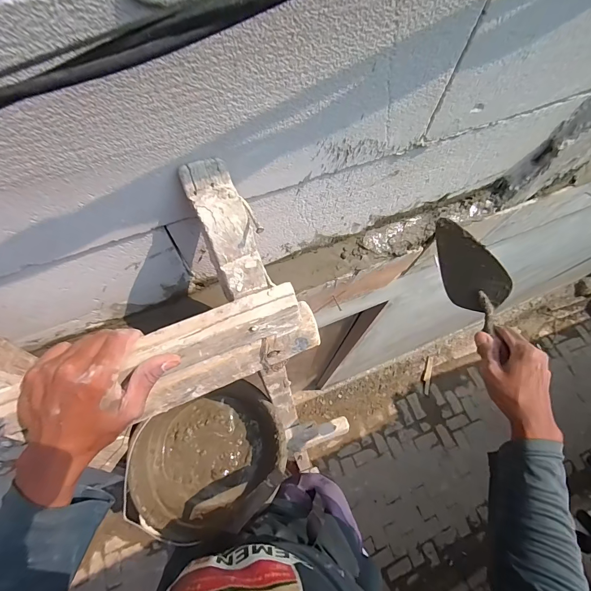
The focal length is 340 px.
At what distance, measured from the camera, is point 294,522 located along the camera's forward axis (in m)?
0.501

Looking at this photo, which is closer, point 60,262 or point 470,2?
point 470,2

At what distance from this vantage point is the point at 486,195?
1.928 ft

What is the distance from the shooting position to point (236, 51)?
219 millimetres

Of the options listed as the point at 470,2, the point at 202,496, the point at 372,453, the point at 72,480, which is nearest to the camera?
the point at 470,2

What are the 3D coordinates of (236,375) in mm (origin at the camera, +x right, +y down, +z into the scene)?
(-70, 95, 404)

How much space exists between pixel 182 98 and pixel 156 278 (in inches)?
9.64

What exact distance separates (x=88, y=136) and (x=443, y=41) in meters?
0.284

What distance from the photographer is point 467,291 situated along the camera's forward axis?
51.4 centimetres

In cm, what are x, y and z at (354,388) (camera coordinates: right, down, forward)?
(48.1, 75.3, 273.7)

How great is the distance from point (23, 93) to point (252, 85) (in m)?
0.141

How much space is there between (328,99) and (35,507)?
427 millimetres

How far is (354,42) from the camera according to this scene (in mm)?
246

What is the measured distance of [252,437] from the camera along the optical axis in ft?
2.127

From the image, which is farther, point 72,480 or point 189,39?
point 72,480

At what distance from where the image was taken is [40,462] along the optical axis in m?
0.295

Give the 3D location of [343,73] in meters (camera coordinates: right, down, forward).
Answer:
(0.038, -0.175, 0.266)

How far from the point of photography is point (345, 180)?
402 millimetres

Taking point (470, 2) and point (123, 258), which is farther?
point (123, 258)

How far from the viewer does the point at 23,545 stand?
11.21 inches

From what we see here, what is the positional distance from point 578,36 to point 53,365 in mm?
587

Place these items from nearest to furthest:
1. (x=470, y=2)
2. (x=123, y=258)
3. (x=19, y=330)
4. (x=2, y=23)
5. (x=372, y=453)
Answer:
(x=2, y=23) < (x=470, y=2) < (x=123, y=258) < (x=19, y=330) < (x=372, y=453)

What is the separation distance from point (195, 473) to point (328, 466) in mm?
2146
